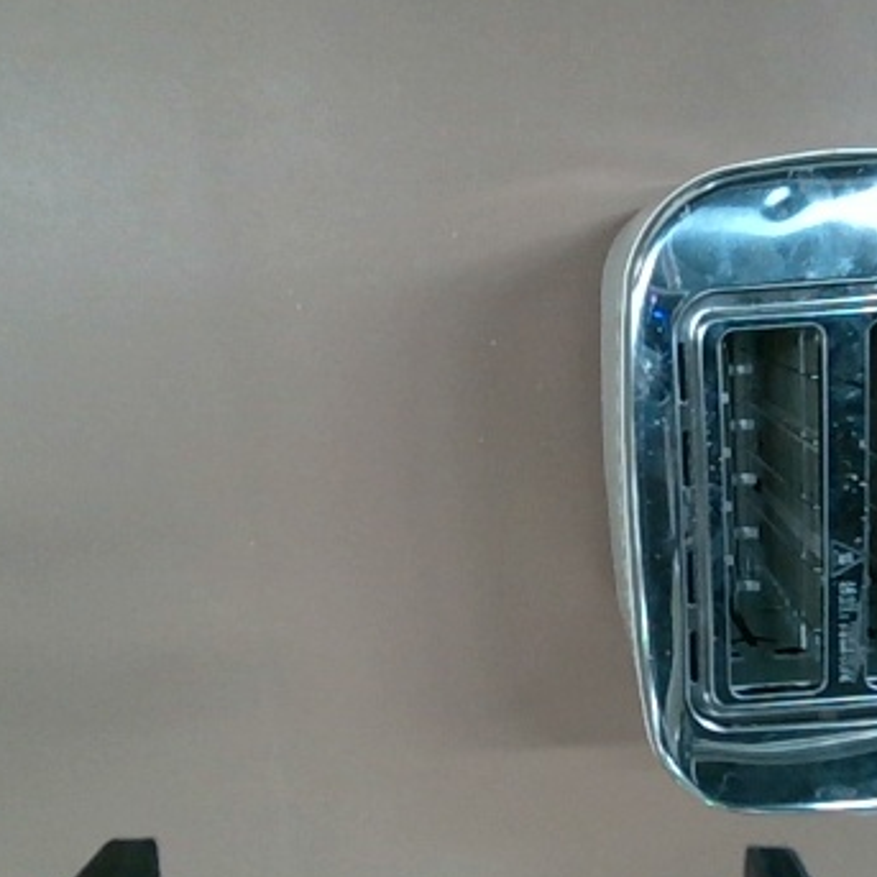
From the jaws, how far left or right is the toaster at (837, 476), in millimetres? Should be 125 millimetres to the right.
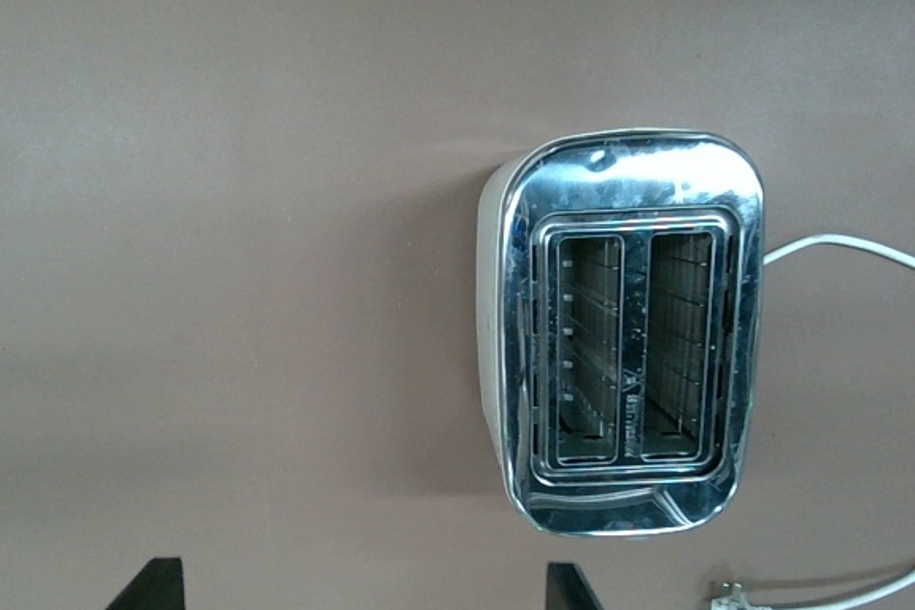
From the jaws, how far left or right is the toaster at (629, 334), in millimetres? Should be 141 millimetres to the right.
